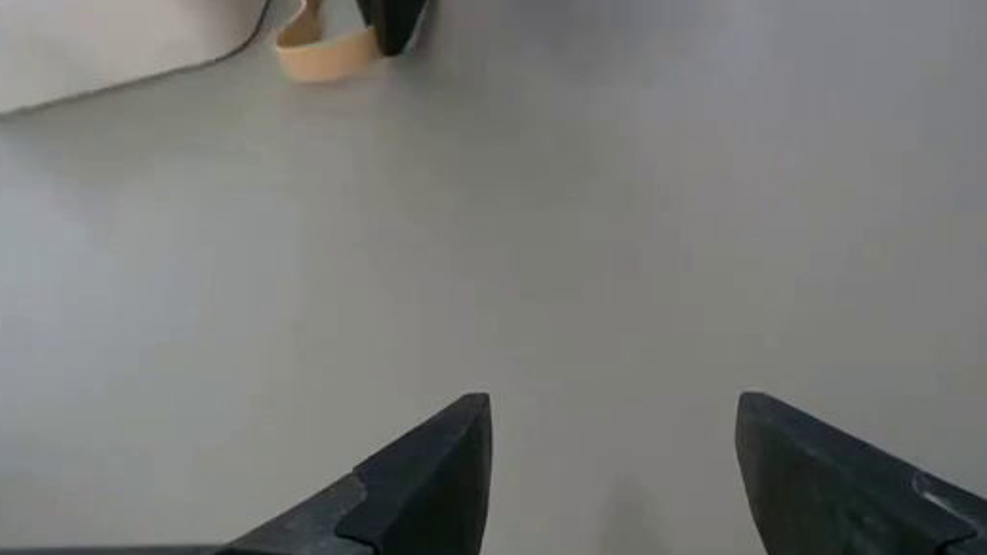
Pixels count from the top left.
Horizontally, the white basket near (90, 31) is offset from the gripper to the left.
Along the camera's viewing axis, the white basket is 30cm out.
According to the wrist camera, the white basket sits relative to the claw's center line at 8cm up.
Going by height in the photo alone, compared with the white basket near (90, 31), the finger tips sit lower.
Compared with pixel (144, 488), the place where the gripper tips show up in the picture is higher.
